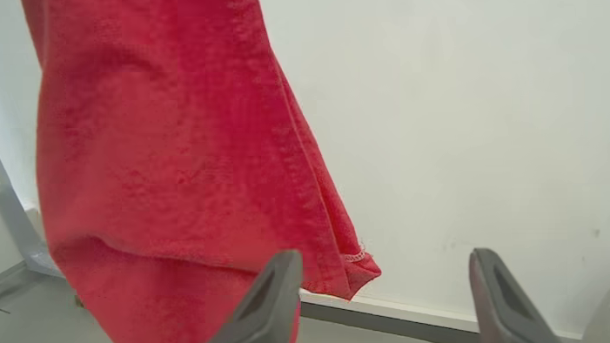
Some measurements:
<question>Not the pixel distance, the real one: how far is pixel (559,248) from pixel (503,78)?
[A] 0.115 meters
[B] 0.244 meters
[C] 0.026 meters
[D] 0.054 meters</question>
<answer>B</answer>
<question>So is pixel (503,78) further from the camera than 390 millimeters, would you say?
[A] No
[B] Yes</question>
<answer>B</answer>
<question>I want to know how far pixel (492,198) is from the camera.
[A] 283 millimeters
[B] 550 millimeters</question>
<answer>B</answer>
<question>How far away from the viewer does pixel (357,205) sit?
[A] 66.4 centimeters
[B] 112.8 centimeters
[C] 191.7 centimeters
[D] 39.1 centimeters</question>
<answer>A</answer>
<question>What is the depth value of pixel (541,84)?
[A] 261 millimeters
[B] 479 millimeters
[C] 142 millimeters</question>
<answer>B</answer>
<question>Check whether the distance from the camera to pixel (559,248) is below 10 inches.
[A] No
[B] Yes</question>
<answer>A</answer>
